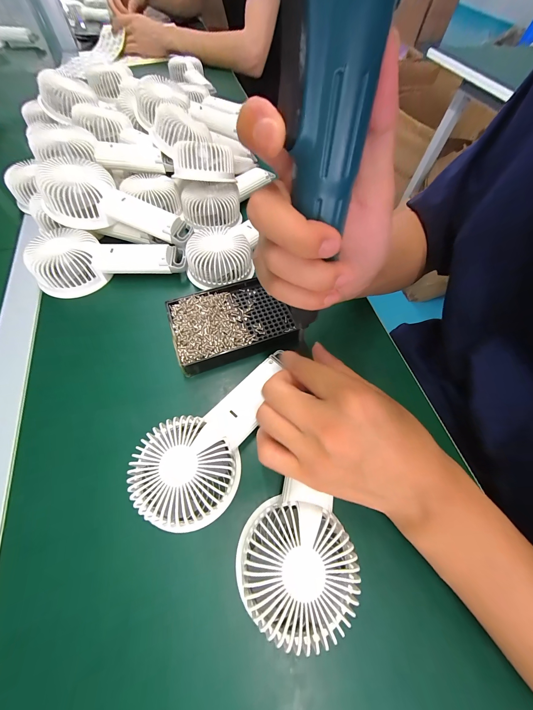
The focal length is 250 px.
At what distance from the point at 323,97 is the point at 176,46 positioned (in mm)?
939

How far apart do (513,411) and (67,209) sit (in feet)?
1.696

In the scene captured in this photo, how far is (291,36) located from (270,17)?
66 mm

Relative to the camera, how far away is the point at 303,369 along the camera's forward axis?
18.3 cm

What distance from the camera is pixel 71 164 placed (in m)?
0.300

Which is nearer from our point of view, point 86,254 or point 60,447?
point 60,447

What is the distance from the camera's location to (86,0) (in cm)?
76.0

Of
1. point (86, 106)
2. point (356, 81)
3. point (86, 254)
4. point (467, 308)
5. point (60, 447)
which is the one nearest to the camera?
point (356, 81)

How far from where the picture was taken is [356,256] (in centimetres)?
16.4

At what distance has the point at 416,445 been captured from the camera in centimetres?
15.4

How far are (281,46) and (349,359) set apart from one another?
0.897m

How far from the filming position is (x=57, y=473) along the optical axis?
22.3 centimetres

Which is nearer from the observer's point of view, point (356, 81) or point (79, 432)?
point (356, 81)

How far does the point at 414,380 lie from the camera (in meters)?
0.285

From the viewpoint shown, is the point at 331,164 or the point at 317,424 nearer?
the point at 331,164

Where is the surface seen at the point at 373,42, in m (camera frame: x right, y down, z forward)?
(0.040, -0.117, 0.095)

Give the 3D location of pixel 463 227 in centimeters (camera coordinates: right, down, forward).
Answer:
(19.9, -12.9, 25.5)

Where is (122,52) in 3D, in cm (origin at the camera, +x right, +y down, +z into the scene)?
(-38.6, -80.7, 67.4)

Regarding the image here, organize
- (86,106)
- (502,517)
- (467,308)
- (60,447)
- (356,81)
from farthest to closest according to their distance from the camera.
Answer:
(86,106) → (467,308) → (60,447) → (502,517) → (356,81)

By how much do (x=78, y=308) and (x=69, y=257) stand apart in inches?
2.30

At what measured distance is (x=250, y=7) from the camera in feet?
2.015

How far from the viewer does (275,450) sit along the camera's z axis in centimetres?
17.5
